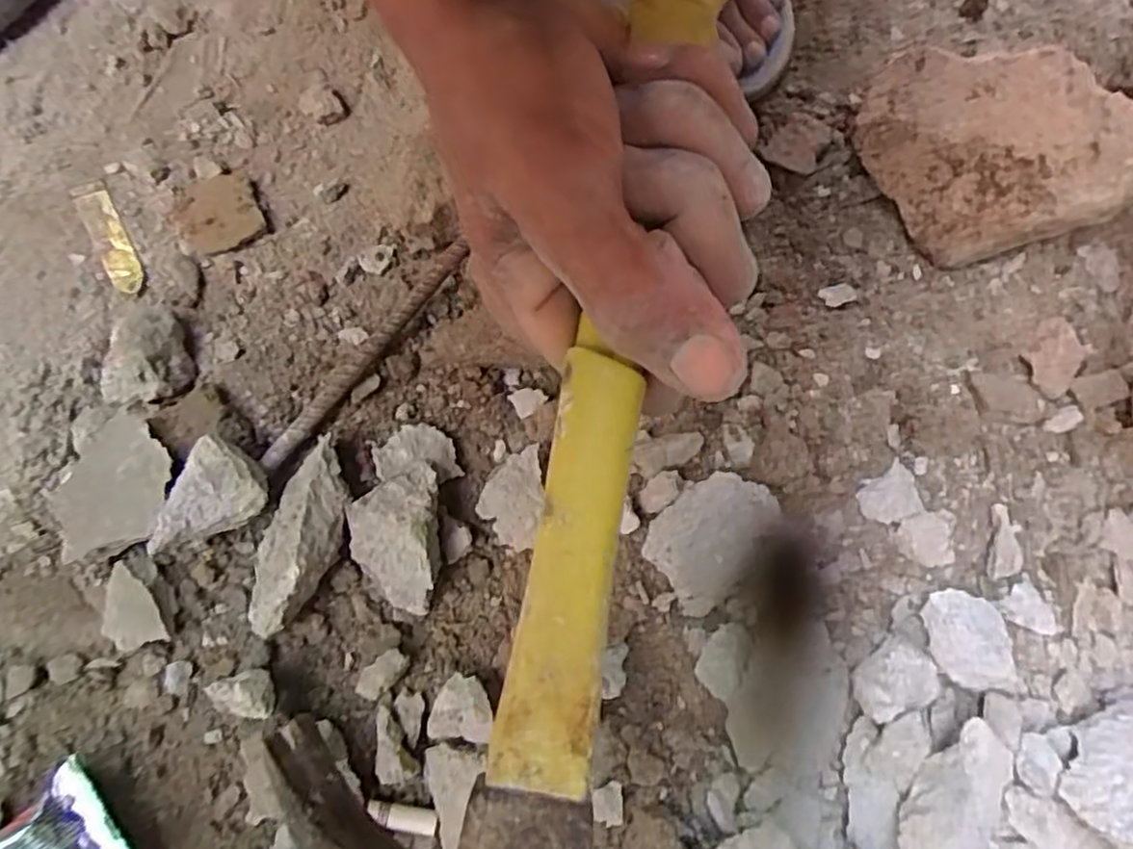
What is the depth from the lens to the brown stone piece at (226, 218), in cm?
33.2
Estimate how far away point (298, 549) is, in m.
0.27
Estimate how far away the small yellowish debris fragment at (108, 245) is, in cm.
32.7
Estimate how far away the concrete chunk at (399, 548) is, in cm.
27.9
